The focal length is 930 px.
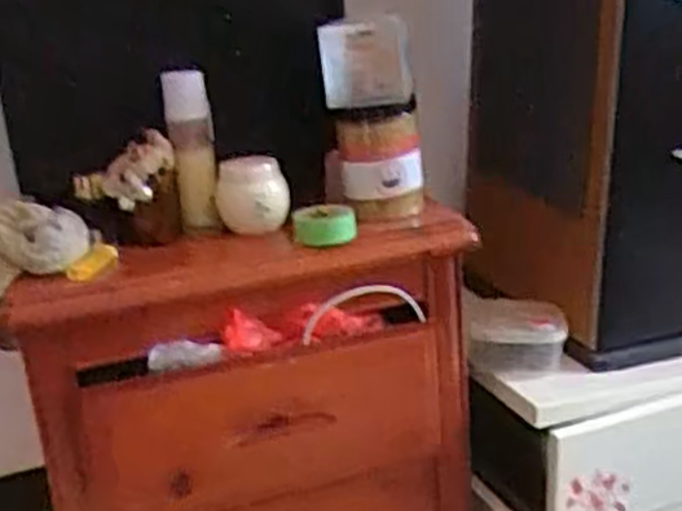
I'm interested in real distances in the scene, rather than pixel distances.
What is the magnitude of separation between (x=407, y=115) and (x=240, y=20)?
0.259 metres

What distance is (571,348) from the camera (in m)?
1.081

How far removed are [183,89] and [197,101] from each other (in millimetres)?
18

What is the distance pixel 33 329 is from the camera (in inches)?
32.88

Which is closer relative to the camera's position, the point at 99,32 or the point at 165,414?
the point at 165,414

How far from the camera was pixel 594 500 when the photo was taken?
3.276 feet

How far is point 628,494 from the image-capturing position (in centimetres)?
103.8

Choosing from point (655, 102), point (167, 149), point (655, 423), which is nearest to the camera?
point (167, 149)

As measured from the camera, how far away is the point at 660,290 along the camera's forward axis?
164.5 cm

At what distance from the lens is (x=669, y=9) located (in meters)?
1.007

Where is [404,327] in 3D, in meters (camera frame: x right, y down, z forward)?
(0.063, 0.072, 0.921)

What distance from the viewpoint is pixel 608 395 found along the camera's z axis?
3.287 ft

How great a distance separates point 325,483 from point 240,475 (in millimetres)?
91

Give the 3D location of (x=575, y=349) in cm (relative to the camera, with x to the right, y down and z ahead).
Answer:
(27.5, 11.1, 107.6)

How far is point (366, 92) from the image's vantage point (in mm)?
898

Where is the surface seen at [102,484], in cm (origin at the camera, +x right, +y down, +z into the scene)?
(-22.5, 21.6, 88.6)

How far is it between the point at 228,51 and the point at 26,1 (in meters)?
0.251

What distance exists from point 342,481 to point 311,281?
215 millimetres

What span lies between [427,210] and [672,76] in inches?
17.19

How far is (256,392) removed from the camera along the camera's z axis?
34.45 inches

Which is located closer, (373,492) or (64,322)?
(64,322)

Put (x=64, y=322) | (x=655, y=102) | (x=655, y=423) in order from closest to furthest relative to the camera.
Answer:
1. (x=64, y=322)
2. (x=655, y=423)
3. (x=655, y=102)

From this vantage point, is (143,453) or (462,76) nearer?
(143,453)
